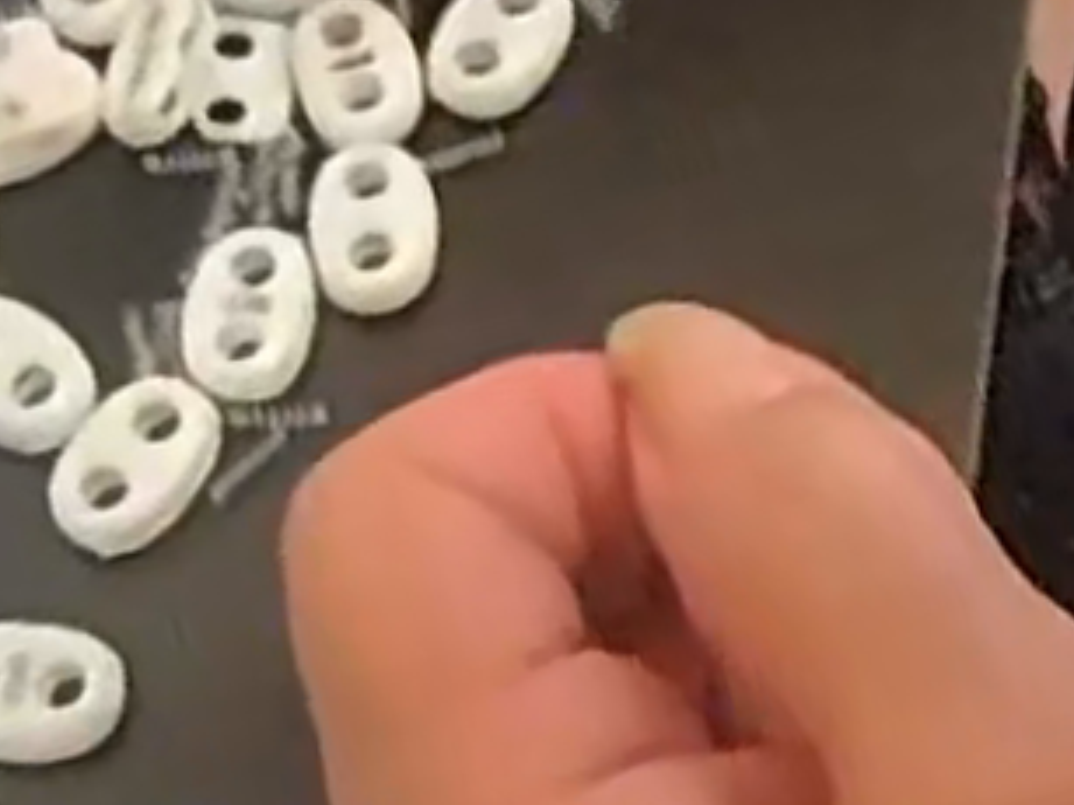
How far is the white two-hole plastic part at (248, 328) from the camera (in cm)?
27.3
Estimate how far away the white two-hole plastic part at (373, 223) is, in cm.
27.7
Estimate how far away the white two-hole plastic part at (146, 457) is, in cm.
26.6
